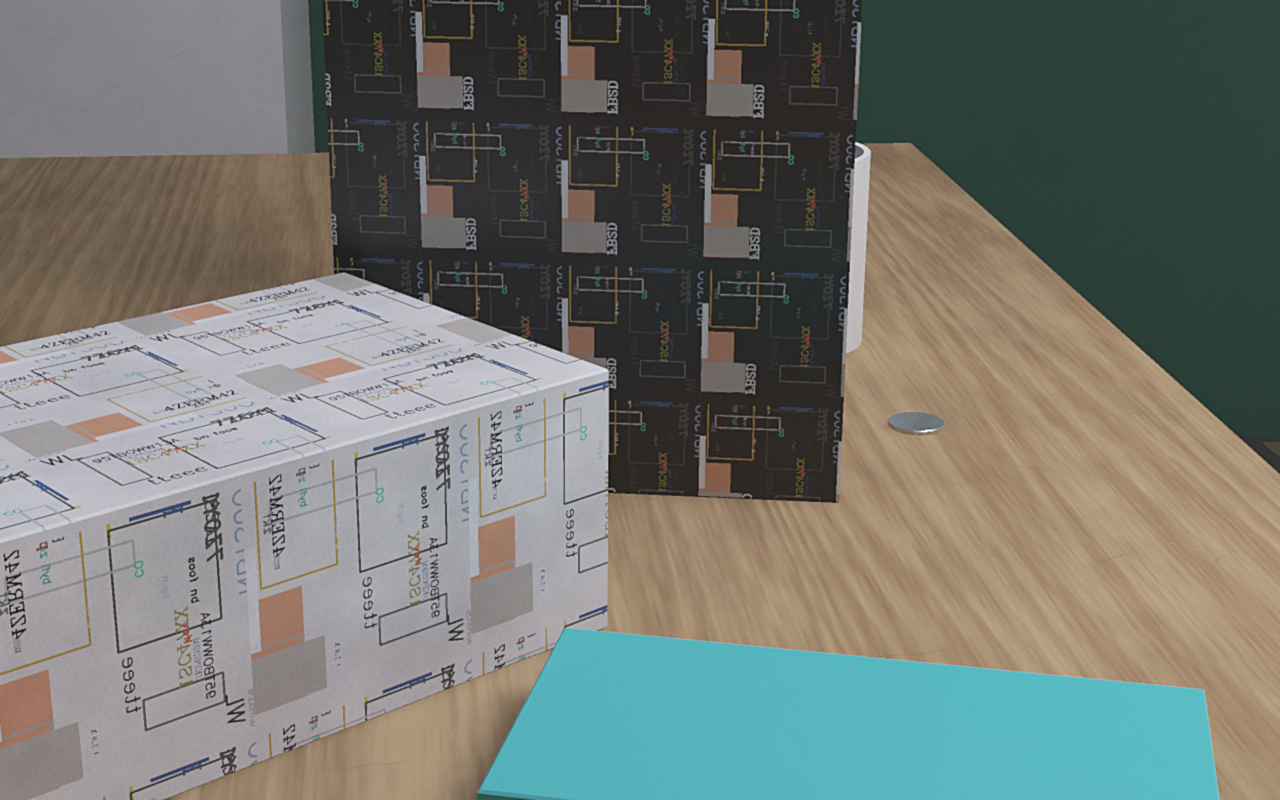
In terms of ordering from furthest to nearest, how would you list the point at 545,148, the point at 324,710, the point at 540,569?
1. the point at 545,148
2. the point at 540,569
3. the point at 324,710

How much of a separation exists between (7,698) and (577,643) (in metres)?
0.172

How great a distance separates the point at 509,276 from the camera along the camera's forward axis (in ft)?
2.535

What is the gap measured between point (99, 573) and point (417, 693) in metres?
0.126

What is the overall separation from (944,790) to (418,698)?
0.178 metres

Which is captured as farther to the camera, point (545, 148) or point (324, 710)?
point (545, 148)

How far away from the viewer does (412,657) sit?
0.629 meters

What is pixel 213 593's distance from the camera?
1.875ft

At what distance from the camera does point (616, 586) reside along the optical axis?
0.718 m

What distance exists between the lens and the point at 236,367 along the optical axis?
2.141ft

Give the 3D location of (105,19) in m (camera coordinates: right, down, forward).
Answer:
(-0.534, -0.380, 2.024)

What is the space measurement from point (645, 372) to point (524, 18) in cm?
14.2

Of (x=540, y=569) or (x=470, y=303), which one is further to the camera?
(x=470, y=303)

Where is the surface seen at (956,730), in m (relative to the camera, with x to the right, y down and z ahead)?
(0.090, 0.094, 0.573)

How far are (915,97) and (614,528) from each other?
2.880 metres

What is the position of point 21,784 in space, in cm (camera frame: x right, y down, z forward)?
(-16.6, 10.3, 54.5)

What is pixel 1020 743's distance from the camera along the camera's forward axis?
567 millimetres

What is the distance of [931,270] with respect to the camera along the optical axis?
3.625 feet

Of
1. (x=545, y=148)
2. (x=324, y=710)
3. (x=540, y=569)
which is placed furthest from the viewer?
(x=545, y=148)

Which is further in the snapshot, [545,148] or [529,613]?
[545,148]

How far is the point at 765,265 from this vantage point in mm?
762

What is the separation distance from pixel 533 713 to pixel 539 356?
135mm

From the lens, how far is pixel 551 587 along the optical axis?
2.175ft
